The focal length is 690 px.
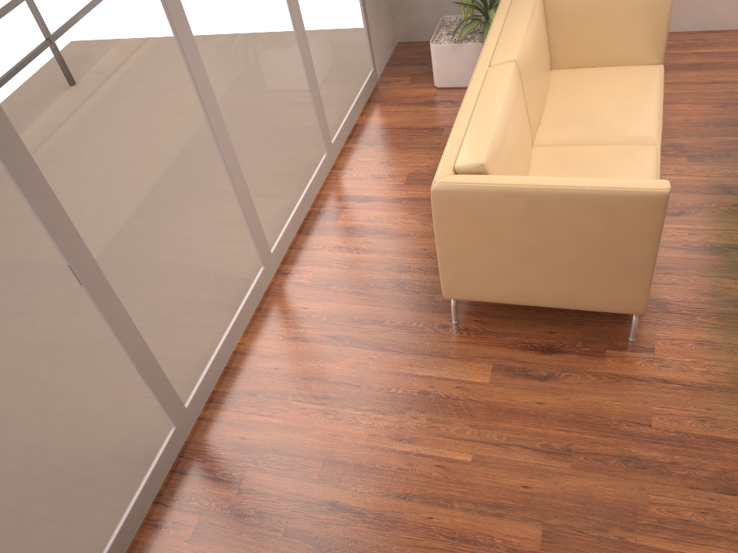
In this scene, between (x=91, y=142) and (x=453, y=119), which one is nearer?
(x=91, y=142)

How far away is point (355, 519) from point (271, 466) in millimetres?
453

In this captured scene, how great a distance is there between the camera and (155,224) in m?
2.70

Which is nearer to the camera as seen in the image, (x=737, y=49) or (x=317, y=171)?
(x=317, y=171)

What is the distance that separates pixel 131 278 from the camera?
2579 mm

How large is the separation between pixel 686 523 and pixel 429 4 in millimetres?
4089

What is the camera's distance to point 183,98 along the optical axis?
2.83m

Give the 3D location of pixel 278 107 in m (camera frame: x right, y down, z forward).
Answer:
(-0.47, -0.87, 3.63)

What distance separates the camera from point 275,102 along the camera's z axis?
3.60 meters

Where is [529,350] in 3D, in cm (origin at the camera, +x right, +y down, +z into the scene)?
(71, 33, 304)

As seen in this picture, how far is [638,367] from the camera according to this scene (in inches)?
113

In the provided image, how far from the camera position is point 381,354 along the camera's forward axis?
317 cm

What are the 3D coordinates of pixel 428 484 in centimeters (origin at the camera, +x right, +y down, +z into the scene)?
(23, 81, 263)

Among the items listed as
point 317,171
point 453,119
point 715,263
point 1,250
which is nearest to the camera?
point 1,250

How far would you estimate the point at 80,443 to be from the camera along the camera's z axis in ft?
7.72

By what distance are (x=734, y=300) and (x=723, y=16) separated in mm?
2550

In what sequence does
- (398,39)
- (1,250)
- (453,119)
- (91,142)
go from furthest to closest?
(398,39)
(453,119)
(91,142)
(1,250)

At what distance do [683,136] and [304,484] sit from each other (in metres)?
2.90

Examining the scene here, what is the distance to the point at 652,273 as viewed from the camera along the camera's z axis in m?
2.71

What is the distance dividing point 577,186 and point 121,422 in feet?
6.29

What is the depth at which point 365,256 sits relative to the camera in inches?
145

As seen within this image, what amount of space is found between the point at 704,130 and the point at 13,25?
352 centimetres

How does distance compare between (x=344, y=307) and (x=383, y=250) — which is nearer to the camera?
(x=344, y=307)
